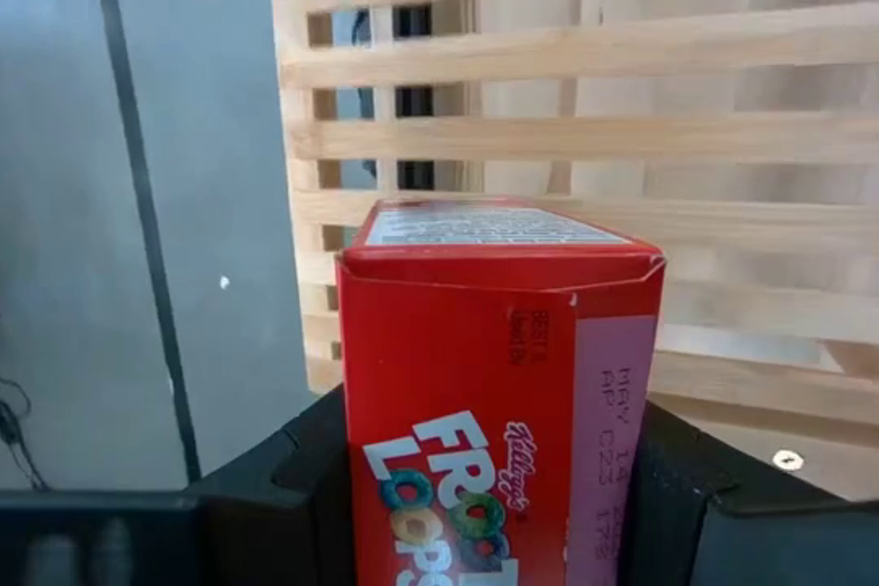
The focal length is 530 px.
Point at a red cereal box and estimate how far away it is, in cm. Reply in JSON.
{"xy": [479, 389], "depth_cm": 6.7}
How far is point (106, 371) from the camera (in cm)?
201.4
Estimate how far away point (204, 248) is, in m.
1.612
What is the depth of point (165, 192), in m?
1.609
